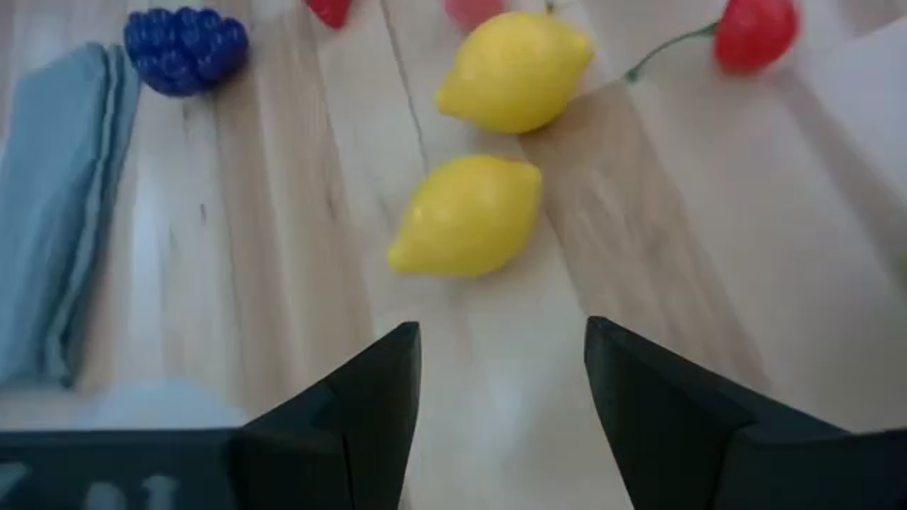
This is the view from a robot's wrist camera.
my fingertips and the yellow fruit at <464, 234>, less than 0.96 inches apart? Answer in JSON.
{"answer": false}
Left or right: where is the grey-blue cloth at <77, 97> relative to the jaws? Answer in JSON.
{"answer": "left"}
What up/down adjustment of the end effector, in its own frame, centers it on the grey-blue cloth at <77, 97> in inches? Answer in JSON. Positive means up.
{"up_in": 2.1}
How deep is the grey-blue cloth at <77, 97> relative to the fingertips, in the gripper's pointing direction in inches? Answer in JSON.
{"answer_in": 9.6}
